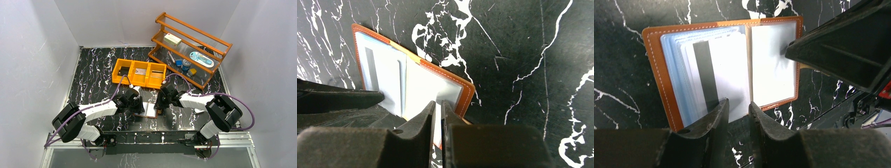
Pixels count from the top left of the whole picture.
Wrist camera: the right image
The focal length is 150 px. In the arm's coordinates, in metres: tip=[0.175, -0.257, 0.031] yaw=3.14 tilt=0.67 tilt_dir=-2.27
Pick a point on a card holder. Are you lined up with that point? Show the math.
Card holder: pixel (656, 70)
Spot straight below the gripper: (733, 99)
Gap right in the picture ≈ -0.064 m
Gap up in the picture ≈ 0.039 m
Picture right, in the arm's axes = (cos(yaw), sin(yaw)) = (cos(3.14), sin(3.14)) = (-1.000, 0.002)
Picture up, in the arm's axes = (-sin(yaw), cos(yaw)) = (-0.002, -1.000)
Move = gap right × picture right + gap up × picture up = -0.064 × (-1.000, 0.002) + 0.039 × (-0.002, -1.000) = (0.064, -0.039) m
New position = tip + move = (0.175, -0.257) + (0.064, -0.039) = (0.239, -0.296) m
Distance to move = √(0.064² + (-0.039)²) = 0.075 m
Lined up (within 0.02 m)? 0.075 ≥ 0.02, so no
